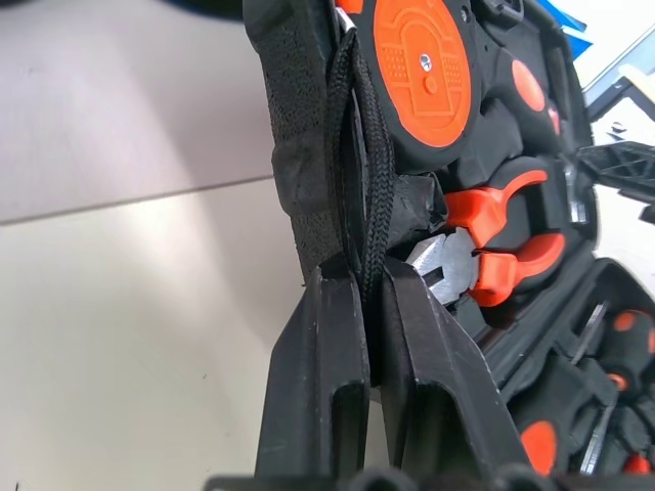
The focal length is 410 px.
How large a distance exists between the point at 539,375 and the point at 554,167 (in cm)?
11.0

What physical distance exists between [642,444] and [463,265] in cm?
14.0

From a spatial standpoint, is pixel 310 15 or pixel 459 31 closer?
pixel 310 15

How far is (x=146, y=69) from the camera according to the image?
19.8cm

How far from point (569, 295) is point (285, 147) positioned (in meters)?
0.162

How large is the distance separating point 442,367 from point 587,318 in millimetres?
184

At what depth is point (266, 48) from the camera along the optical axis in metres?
0.094

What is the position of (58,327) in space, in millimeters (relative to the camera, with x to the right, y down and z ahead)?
(-78, 23, 116)

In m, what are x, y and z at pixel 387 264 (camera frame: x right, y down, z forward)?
(0.013, 0.004, 0.088)

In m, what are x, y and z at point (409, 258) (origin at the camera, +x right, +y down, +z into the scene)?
(0.025, 0.003, 0.120)

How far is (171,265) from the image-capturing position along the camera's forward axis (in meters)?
0.144

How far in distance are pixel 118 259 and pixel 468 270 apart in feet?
0.389

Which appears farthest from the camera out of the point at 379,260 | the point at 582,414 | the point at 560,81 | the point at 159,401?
the point at 560,81

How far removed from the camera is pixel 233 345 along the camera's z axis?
0.453ft

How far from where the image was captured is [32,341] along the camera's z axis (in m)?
0.111

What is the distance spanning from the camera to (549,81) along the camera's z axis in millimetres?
230

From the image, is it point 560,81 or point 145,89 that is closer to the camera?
point 145,89

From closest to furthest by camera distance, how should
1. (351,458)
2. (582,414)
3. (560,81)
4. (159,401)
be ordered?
(351,458), (159,401), (582,414), (560,81)

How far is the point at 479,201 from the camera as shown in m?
0.141

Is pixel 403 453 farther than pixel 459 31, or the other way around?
pixel 459 31

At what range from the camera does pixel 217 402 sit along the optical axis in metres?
0.125

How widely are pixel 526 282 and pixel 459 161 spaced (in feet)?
0.206

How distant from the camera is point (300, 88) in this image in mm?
91
